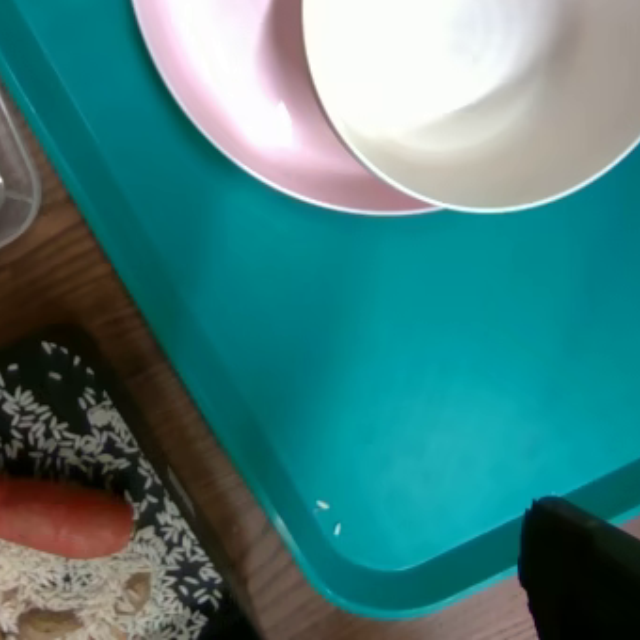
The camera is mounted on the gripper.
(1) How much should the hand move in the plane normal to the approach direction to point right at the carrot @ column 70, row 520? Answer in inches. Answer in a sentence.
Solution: Go 2.6 inches left and 4.5 inches down.
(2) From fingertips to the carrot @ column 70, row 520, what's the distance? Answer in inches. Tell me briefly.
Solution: 6.8 inches from the fingertips.
